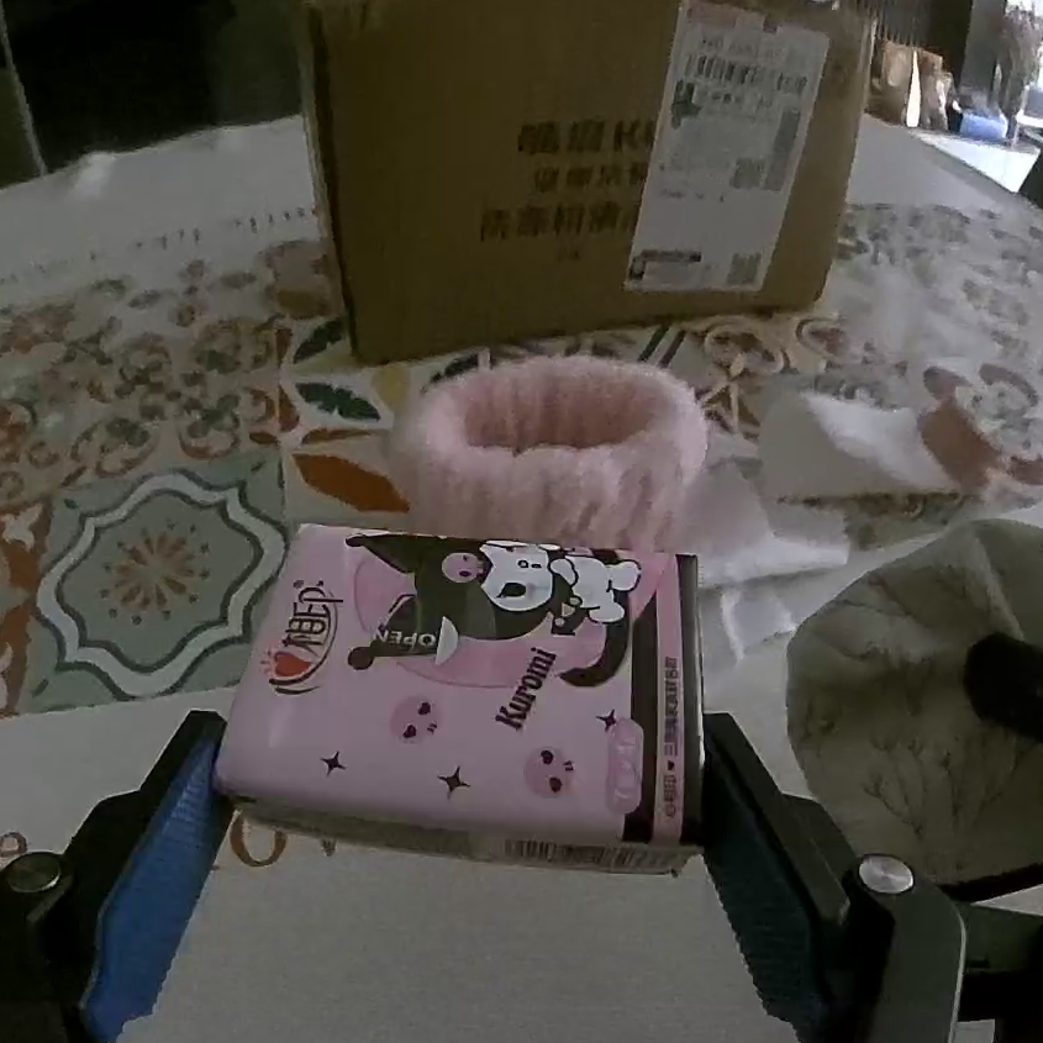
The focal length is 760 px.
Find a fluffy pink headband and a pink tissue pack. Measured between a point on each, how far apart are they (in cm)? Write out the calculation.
Fluffy pink headband: at (463, 443), depth ≈ 20.1 cm
Pink tissue pack: at (436, 694), depth ≈ 10.8 cm
Offset across the image ≈ 4.7 cm
Depth offset = 20.1 − 10.8 = 9.3 cm
Distance = √(offset across the image² + depth offset²) = √(4.7² + 9.3²) = 10.4 cm
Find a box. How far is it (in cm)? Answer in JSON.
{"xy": [538, 148], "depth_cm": 25.3}
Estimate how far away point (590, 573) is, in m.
0.121
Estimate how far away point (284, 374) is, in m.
0.310
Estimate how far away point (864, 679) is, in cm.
14.8
